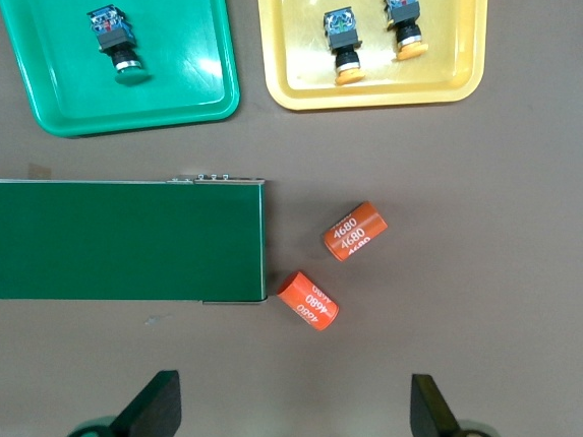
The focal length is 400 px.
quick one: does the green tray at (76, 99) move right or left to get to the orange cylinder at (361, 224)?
right
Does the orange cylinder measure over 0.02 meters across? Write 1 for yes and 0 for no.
1
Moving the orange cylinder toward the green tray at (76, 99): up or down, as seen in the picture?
up
